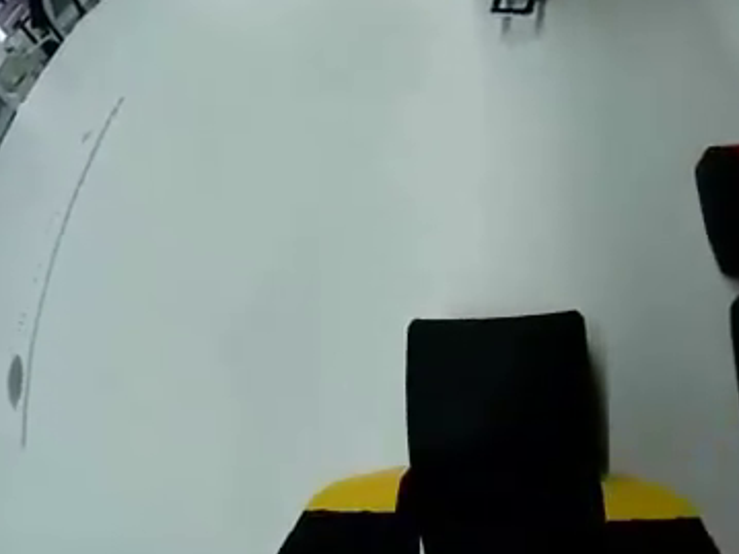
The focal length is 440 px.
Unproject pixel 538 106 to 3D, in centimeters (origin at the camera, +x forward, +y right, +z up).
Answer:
(16.5, 6.8, 7.3)

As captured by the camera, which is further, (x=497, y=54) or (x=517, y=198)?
(x=497, y=54)

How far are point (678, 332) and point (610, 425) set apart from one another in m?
0.039

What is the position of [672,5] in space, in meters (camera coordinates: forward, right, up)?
(0.159, 0.151, 0.151)

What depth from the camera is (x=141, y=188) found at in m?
0.253

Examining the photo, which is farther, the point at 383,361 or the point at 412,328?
the point at 383,361

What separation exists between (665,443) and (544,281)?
0.228 ft

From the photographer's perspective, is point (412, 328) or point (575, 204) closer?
point (412, 328)

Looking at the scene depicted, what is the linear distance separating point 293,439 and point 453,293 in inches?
3.22

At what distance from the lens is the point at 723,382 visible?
0.103 m

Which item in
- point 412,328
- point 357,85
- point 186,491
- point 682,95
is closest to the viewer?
point 412,328

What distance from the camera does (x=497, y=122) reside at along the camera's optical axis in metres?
0.169

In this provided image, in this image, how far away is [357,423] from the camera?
0.149 m

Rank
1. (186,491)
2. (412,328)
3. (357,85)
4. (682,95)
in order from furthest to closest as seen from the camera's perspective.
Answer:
(357,85)
(186,491)
(682,95)
(412,328)

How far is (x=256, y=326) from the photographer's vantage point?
17.9 cm

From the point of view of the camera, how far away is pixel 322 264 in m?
0.176

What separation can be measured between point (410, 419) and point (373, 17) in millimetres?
224

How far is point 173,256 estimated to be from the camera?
21.5 centimetres

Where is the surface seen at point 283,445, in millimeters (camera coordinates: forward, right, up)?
(157, -36, -63)

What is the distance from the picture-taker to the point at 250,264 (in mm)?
192

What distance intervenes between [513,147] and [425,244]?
0.053m

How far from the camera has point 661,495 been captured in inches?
2.77

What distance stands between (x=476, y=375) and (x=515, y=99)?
126 mm
